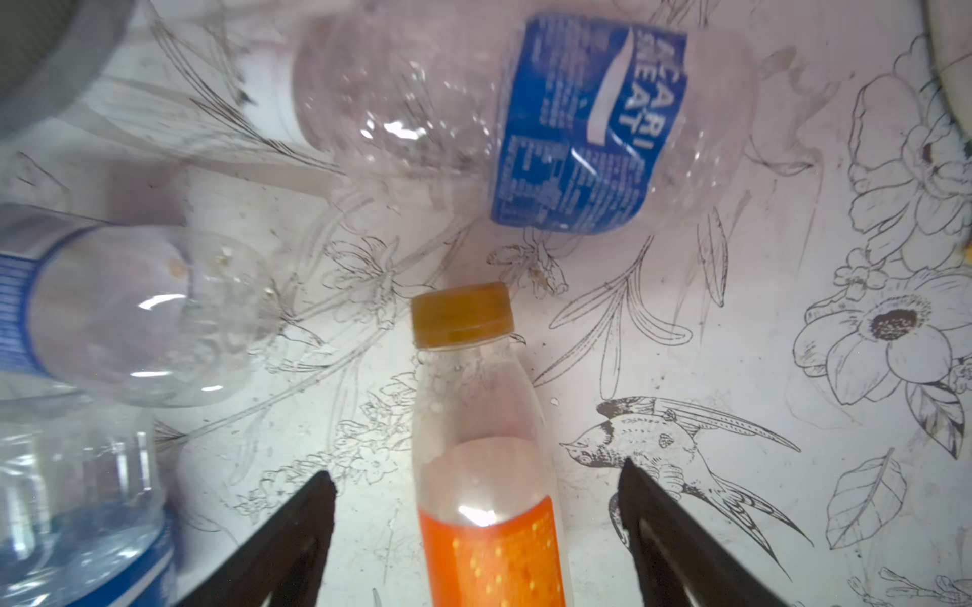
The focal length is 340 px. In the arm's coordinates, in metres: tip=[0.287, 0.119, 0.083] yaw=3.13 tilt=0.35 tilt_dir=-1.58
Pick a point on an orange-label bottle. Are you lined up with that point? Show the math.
Orange-label bottle: pixel (494, 565)
Spot straight below the gripper: (479, 388)
Gap right in the image ≈ 0.005 m
Gap up in the image ≈ -0.040 m
Image right, in the arm's axes = (cos(yaw), sin(yaw)) = (cos(3.13), sin(3.13)) = (-1.000, 0.012)
Image up, in the arm's axes = (-sin(yaw), cos(yaw)) = (-0.012, -1.000)
Move = gap right × image right + gap up × image up = 0.005 × (-1.000, 0.012) + (-0.040) × (-0.012, -1.000) = (-0.005, 0.040) m
Target = tip + move = (0.287, 0.119) + (-0.005, 0.040) = (0.282, 0.159) m
Length of the move = √((-0.005)² + 0.040²) = 0.040 m
Lined up (within 0.02 m)? 0.040 ≥ 0.02, so no
